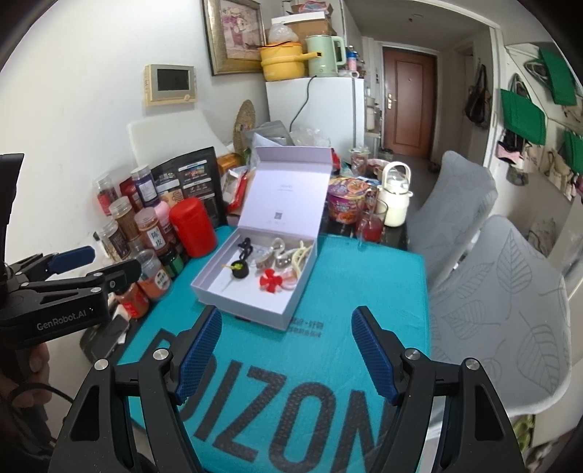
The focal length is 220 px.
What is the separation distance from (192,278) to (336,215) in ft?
1.482

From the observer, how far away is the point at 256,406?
11.99 inches

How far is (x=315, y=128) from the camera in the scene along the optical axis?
803 millimetres

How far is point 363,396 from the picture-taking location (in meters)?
0.299

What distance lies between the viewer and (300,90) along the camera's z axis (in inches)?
35.90

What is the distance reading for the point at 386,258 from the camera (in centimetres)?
52.1

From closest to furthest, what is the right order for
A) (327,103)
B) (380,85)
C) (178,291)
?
(178,291) → (327,103) → (380,85)

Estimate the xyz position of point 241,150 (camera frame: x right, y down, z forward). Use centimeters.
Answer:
(-18.1, -38.7, 81.3)

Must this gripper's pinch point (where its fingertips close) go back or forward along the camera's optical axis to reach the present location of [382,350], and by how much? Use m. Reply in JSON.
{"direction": "back", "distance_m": 0.046}

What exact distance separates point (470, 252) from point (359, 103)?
845 mm

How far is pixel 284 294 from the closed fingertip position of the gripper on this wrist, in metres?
0.360

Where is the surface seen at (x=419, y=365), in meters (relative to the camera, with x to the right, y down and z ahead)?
(0.054, 0.047, 0.070)

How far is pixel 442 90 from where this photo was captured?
2139mm

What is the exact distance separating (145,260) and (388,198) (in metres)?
0.669

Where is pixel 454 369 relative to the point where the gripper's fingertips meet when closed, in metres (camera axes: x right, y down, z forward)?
(0.073, 0.017, -0.062)

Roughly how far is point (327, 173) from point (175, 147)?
0.506 metres

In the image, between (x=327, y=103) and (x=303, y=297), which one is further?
(x=327, y=103)

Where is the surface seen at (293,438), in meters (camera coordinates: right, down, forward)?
(0.011, 0.297, 0.255)

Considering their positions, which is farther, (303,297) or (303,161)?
(303,161)

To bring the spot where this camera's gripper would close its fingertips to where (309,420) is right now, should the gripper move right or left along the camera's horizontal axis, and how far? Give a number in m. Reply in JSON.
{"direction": "right", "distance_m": 0.035}

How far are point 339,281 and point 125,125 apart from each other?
29.11 inches

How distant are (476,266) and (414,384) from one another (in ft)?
1.702

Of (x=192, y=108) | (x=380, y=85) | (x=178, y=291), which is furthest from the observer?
(x=380, y=85)

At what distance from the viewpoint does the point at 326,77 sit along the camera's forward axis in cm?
83.4

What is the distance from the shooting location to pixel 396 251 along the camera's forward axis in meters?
0.532

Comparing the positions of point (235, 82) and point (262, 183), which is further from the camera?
point (235, 82)

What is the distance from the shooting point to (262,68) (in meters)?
0.927
